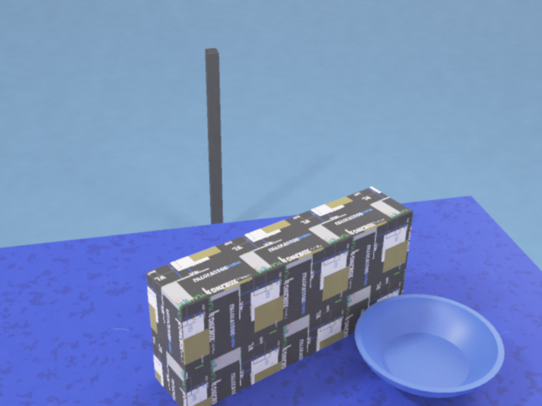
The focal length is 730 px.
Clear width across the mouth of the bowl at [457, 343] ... 99 mm
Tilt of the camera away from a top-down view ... 60°
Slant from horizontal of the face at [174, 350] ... 90°
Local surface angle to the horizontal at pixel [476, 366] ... 42°
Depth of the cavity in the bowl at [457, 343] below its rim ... 21 mm
